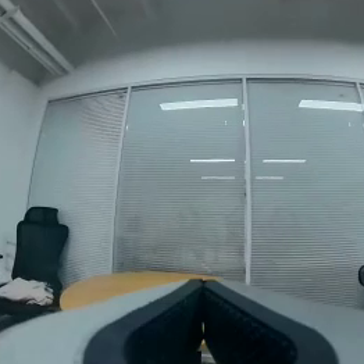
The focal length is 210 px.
Q: Given the table at (104, 286) and the surface at (328, 239), return the one closer to the camera.
[A] the surface at (328, 239)
[B] the table at (104, 286)
A: B
Q: In terms of distance to the camera, which is greater: the surface at (341, 299) or the surface at (59, 57)?
[A] the surface at (341, 299)
[B] the surface at (59, 57)
A: B
Q: Compare the surface at (86, 85) with the surface at (126, 252): which one is closer to the camera?
[A] the surface at (126, 252)
[B] the surface at (86, 85)
A: A
Q: Guess how far the surface at (132, 43) is from the lens.
[A] 2.1 m
[B] 1.4 m
[C] 4.6 m
[D] 3.1 m
A: A
Q: In this photo, does the surface at (168, 57) lie less than 1 m from the point the shot was taken from?
[A] Yes
[B] No
A: B
Q: Not the pixel distance, the real one: how far is the surface at (168, 57) from the table at (104, 286)?
[A] 2.1 m
[B] 4.5 m
A: A
Q: How distant is the surface at (132, 43) from the surface at (126, 252)?
[A] 1.0 m
[B] 2.2 m
[C] 1.5 m
[D] 3.2 m
A: B
